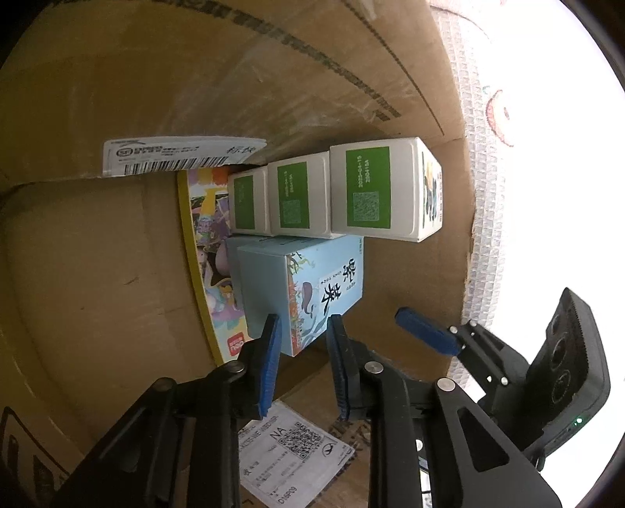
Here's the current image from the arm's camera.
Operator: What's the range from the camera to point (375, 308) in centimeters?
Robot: 21.3 centimetres
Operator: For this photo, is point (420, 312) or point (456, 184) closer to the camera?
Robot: point (456, 184)
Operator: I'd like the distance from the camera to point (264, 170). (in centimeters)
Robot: 13.6 centimetres
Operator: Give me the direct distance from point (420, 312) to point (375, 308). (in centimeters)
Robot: 4.2 centimetres
